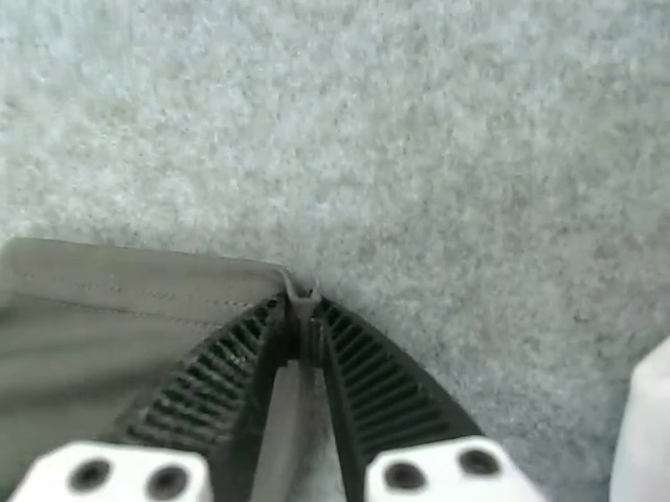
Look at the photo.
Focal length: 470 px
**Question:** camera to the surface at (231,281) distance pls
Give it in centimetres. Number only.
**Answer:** 13.6

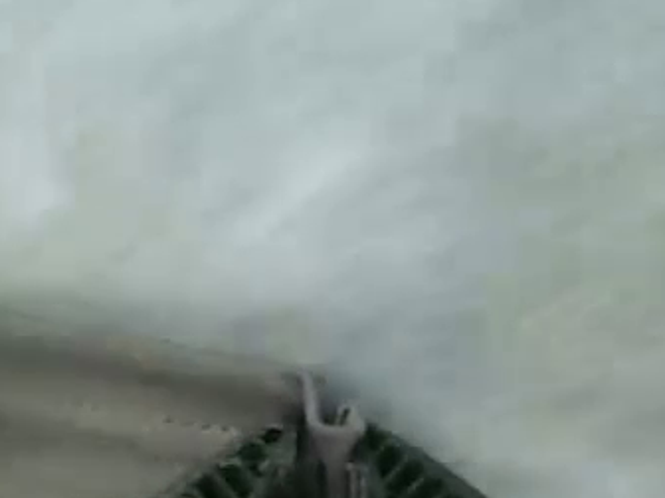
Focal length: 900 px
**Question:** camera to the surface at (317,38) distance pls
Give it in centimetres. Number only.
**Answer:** 11.3

